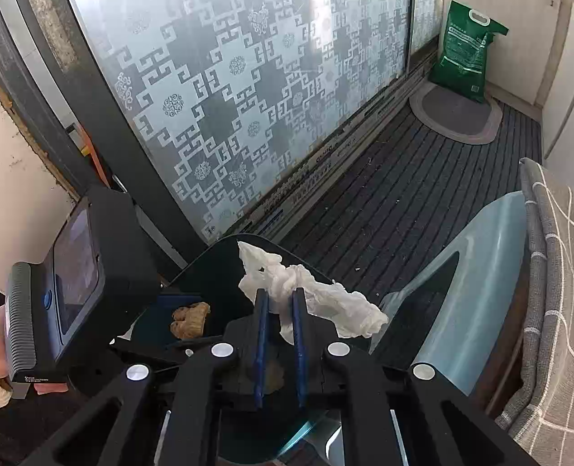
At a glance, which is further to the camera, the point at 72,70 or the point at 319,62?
the point at 319,62

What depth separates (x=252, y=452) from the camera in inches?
9.26

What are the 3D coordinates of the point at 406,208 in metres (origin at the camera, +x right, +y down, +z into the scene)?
(0.310, -0.062, 0.671)

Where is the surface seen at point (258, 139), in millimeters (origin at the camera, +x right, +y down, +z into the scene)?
(-49, -159, 454)

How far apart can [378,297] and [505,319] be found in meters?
0.47

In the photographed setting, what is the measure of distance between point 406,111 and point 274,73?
709mm

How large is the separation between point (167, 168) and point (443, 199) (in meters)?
0.68

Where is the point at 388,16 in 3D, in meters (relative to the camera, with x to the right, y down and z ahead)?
(0.283, -0.584, 0.545)

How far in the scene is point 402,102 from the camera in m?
0.89

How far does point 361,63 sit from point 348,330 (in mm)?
658

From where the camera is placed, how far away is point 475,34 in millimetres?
732

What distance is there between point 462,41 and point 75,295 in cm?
136.5

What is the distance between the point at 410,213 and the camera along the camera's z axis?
0.66 metres

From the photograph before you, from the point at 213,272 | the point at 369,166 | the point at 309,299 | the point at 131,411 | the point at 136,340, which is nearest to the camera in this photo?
the point at 131,411

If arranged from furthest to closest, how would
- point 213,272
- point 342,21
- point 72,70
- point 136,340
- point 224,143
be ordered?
point 342,21, point 224,143, point 213,272, point 136,340, point 72,70

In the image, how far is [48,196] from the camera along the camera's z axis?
0.613 feet

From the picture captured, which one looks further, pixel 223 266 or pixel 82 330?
pixel 223 266

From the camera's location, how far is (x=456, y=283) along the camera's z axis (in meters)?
0.18

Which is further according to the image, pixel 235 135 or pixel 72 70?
pixel 235 135

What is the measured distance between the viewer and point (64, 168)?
20.2cm

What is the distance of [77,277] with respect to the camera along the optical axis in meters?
0.10

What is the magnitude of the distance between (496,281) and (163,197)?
1.242 ft

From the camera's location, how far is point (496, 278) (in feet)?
0.43
